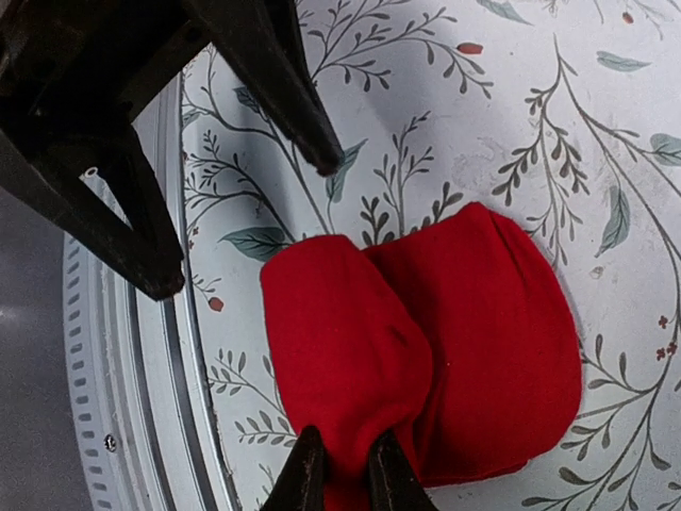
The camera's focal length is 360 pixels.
Depth to point 336,470, please. Measure in mm. Along the camera's viewing axis, point 336,470 is 75 mm out.
How far does the socks at 468,320 lie from the point of view of this shot? Measure in mm. The distance between the lens and the socks at 468,320 is 100 mm.
Estimate the real-world distance between the socks at 468,320 and point 138,263. Measure in mm. The vector from the socks at 468,320 to point 138,263 has a length of 95 mm.
Less than 100 mm from the camera: is that where point 229,296 is? Write 1 for yes and 0 for no. 0
